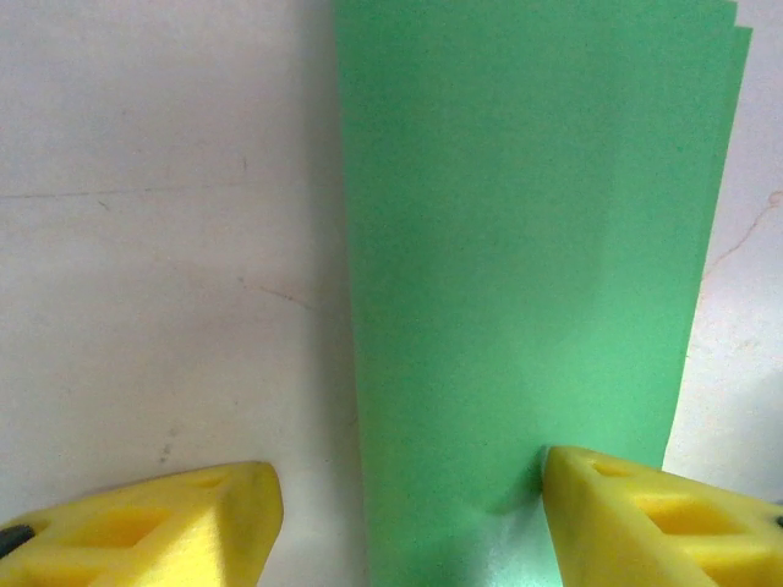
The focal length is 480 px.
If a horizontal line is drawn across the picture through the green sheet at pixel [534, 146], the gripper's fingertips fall below it.
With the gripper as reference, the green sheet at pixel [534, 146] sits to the right.
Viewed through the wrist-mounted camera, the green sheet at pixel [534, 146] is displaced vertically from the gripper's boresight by 5.9 centimetres up.
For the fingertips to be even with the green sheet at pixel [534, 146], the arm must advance 1.8 centimetres.
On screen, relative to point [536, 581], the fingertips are higher.
